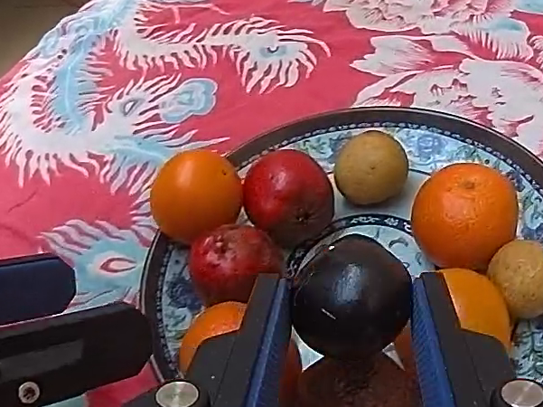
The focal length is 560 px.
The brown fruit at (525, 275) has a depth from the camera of 14.8 cm.
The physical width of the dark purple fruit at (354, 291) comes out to 2.6 cm.
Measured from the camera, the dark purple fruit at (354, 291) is 11.5 cm away.
